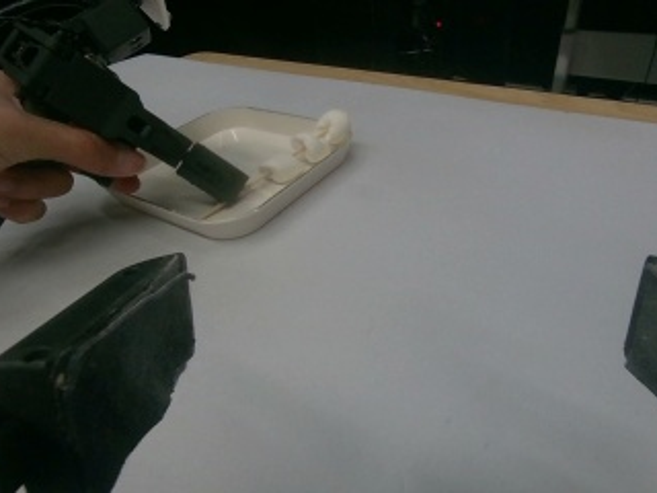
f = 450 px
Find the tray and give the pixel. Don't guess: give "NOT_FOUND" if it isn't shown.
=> (237, 220)
